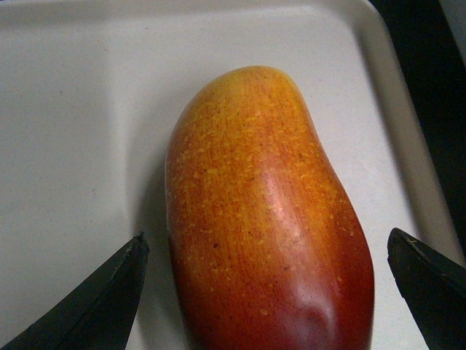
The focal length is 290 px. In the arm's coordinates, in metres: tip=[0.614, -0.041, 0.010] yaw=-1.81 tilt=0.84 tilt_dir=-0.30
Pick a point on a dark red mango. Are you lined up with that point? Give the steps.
Dark red mango: pixel (266, 219)
Spot straight below the gripper: (264, 248)
Gap right in the image ≈ -0.004 m
Gap up in the image ≈ 0.004 m
Image right, in the arm's axes = (cos(yaw), sin(yaw)) = (cos(-1.81), sin(-1.81)) = (-0.237, -0.972)
Image up, in the arm's axes = (-sin(yaw), cos(yaw)) = (0.972, -0.237)
Move = gap right × image right + gap up × image up = -0.004 × (-0.237, -0.972) + 0.004 × (0.972, -0.237) = (0.005, 0.003) m
New position = tip + move = (0.614, -0.041) + (0.005, 0.003) = (0.619, -0.038) m
Length of the move = √(0.005² + 0.003²) = 0.006 m
Lined up (within 0.02 m)? 0.006 < 0.02, so yes
